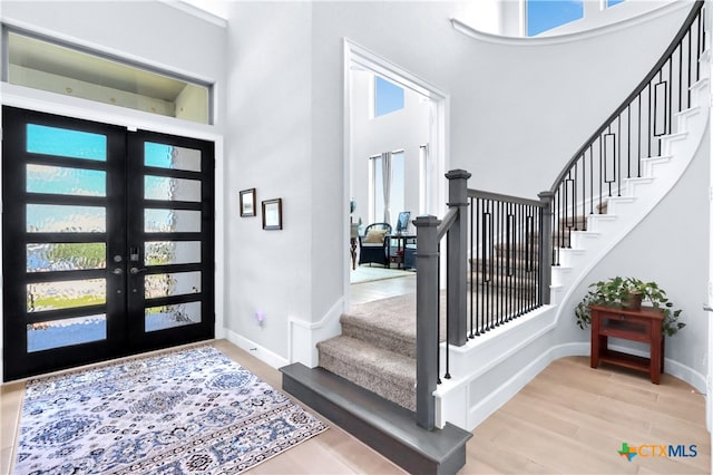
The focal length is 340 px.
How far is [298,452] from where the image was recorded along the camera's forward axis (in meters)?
1.98

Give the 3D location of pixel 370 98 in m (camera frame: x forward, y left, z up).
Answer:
(9.39, -0.38, 3.78)

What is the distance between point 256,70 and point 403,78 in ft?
4.83

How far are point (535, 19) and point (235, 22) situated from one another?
4.59 meters

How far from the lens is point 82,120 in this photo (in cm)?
320

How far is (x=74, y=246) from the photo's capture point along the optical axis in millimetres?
3172

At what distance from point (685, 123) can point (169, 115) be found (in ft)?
16.1

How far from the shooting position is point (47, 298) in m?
3.05

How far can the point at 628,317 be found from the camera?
2936 millimetres

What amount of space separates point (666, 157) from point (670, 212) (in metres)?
0.48

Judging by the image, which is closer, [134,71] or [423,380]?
[423,380]

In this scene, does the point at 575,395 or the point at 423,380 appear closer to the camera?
the point at 423,380

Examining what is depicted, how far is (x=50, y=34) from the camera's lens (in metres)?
2.96

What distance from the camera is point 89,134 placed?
325 centimetres

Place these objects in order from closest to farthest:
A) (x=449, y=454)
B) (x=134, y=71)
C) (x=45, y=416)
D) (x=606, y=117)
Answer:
(x=449, y=454) < (x=45, y=416) < (x=134, y=71) < (x=606, y=117)

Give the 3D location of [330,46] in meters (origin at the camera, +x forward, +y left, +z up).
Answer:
(2.86, 0.22, 1.59)

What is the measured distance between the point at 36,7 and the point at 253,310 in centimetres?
318

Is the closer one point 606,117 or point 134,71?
point 134,71

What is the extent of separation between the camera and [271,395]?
263cm

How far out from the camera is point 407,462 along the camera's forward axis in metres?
1.82

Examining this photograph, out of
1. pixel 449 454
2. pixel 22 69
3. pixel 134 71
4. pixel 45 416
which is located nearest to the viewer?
pixel 449 454

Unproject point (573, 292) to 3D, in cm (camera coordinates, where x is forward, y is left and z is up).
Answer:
(348, -219, -56)

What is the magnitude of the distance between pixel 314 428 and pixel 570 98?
5.23m
